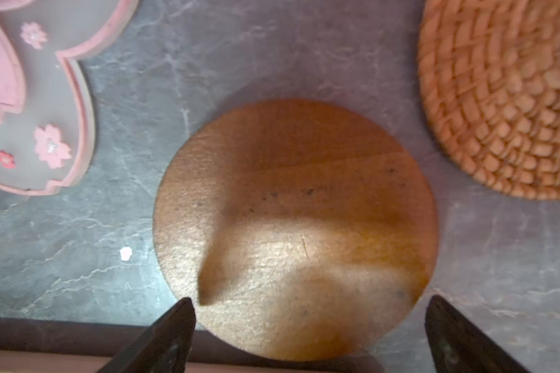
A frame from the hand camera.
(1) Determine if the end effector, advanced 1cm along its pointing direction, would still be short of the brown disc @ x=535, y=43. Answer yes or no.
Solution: yes
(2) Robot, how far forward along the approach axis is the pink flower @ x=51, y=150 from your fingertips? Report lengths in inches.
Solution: approx. 0.9in
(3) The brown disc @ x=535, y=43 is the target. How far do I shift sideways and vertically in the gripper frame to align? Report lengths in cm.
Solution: right by 7.1cm, up by 9.0cm
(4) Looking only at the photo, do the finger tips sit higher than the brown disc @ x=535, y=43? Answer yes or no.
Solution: no
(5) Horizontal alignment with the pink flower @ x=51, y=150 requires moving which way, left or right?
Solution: left
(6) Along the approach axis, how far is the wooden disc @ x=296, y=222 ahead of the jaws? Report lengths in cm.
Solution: approx. 1.0cm
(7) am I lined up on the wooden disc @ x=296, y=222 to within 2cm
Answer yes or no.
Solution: no
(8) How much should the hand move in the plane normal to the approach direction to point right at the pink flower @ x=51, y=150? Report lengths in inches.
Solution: left by 3.9in, up by 2.2in
